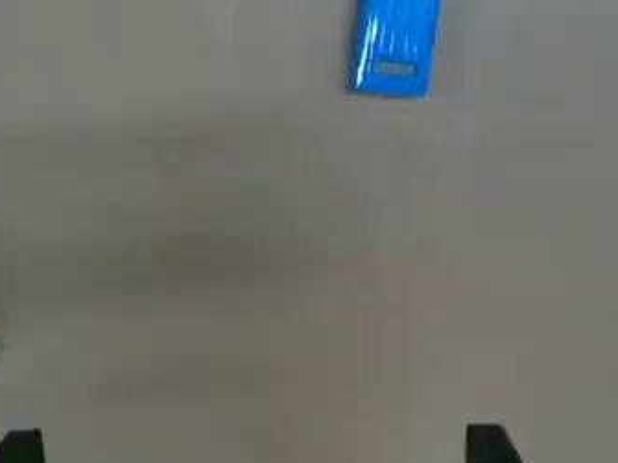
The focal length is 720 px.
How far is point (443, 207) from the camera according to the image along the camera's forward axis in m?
0.548

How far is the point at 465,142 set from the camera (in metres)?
0.533

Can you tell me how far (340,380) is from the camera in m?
0.592

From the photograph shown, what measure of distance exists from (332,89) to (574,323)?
268 mm

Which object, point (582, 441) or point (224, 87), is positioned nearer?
point (224, 87)

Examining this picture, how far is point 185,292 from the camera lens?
1.872 feet

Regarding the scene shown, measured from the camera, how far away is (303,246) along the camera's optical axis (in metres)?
0.558

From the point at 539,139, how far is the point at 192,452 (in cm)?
38.0

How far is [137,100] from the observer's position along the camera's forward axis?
0.526 m

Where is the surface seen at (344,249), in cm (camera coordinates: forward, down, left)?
(55.9, 1.4, -2.7)

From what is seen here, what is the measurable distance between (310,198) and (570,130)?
0.201m

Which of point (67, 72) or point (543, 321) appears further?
point (543, 321)

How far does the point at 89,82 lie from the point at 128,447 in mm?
306

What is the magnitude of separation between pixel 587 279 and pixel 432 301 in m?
0.122

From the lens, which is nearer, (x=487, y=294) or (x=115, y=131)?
(x=115, y=131)

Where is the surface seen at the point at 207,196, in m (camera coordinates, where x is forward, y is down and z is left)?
(0.547, -0.027, 0.078)

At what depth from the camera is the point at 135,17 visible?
0.508m

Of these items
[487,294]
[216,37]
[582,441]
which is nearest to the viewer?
[216,37]

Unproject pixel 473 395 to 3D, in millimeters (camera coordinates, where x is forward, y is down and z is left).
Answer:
(595, 133, -134)

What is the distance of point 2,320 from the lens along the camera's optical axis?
57.8 centimetres

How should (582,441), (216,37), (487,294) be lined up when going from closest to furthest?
(216,37) → (487,294) → (582,441)

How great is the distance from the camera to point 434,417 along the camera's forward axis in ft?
1.971

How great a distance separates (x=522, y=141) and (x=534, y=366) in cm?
18.5
